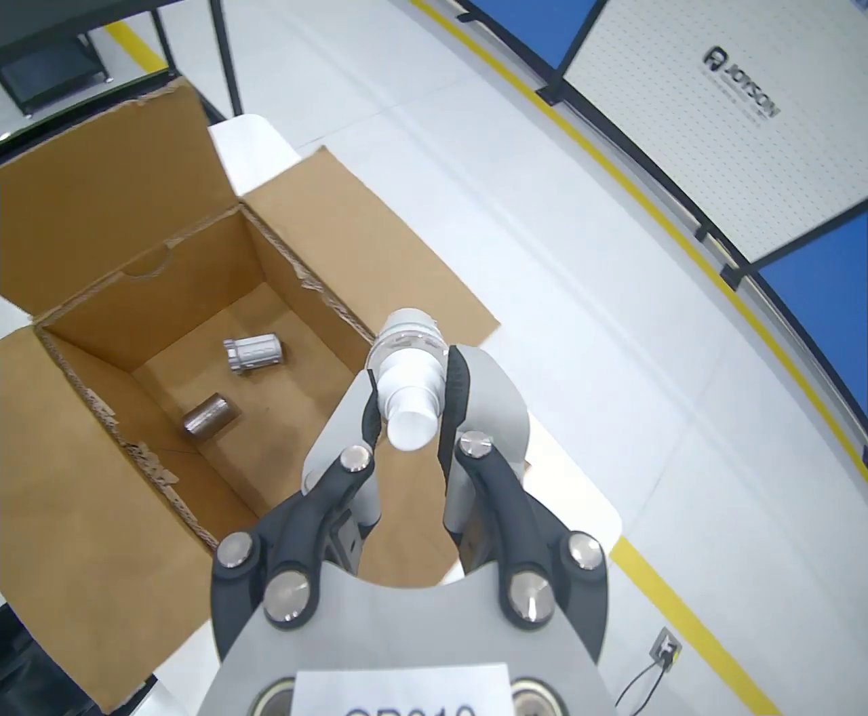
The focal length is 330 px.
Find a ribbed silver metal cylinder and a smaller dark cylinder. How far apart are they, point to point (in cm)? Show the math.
Ribbed silver metal cylinder: at (252, 352), depth ≈ 41.4 cm
Smaller dark cylinder: at (209, 417), depth ≈ 38.9 cm
Offset across the image ≈ 8.6 cm
Depth offset = 41.4 − 38.9 = 2.5 cm
Total distance = √(offset across the image² + depth offset²) = √(8.6² + 2.5²) = 9.0 cm
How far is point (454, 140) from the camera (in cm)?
155.1
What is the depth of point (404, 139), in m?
1.471
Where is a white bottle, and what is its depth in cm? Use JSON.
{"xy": [407, 345], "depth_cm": 12.3}
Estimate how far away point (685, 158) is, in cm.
160.5
